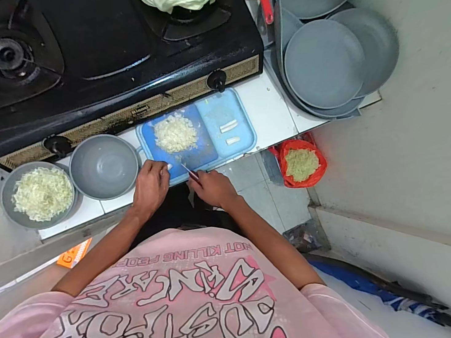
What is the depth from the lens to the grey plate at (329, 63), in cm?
65.0
